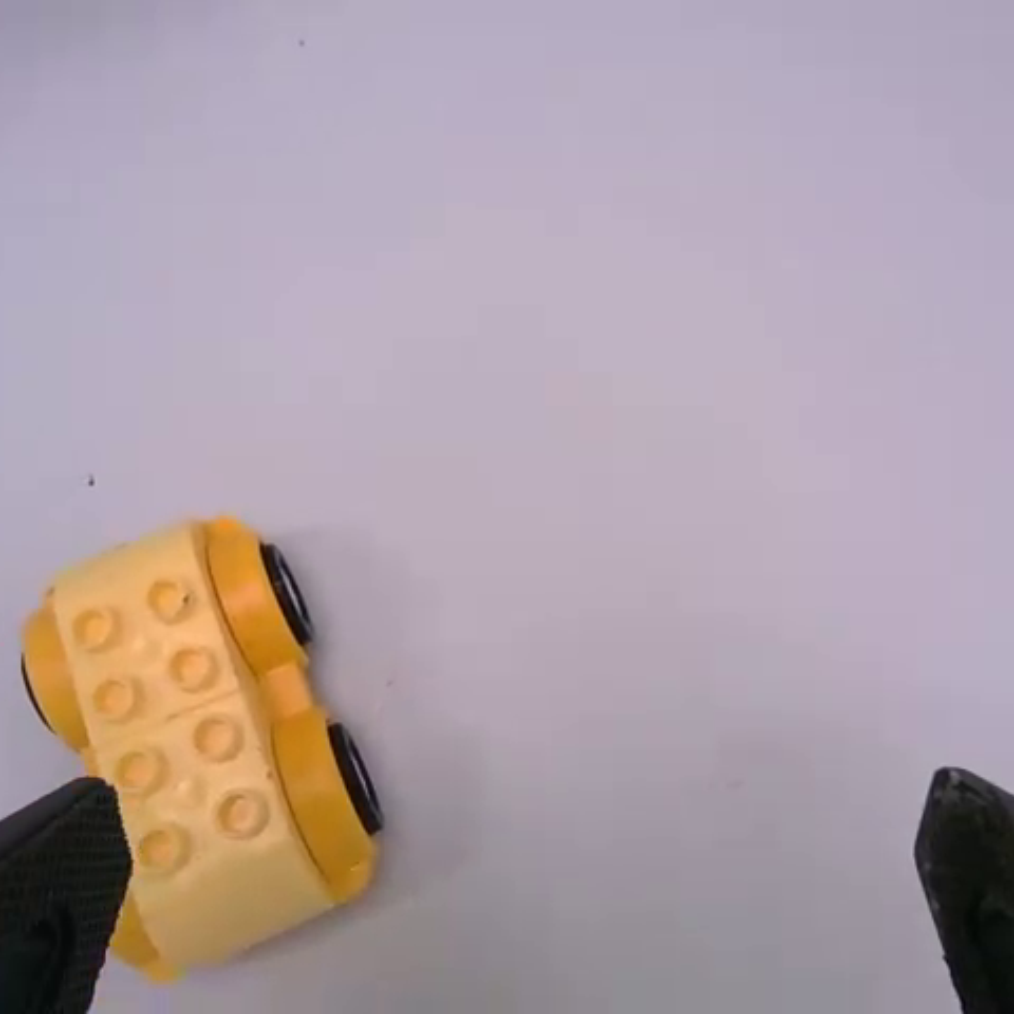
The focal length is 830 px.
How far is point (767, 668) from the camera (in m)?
0.217
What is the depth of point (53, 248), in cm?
25.2
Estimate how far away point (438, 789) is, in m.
0.203
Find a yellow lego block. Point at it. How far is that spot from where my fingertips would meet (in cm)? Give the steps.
Where the fingertips would meet: pixel (519, 820), depth ≈ 9.5 cm
Yellow lego block: pixel (165, 660), depth ≈ 17.0 cm
Forward = object depth − fingertip depth = 17.0 − 9.5 = 7.5 cm
Right of the fingertips ≈ -7.2 cm
Down from the fingertips ≈ -0.5 cm
Distance = √(forward² + right² + down²) = √(7.5² + (-7.2)² + (-0.5)²) = 10.4 cm
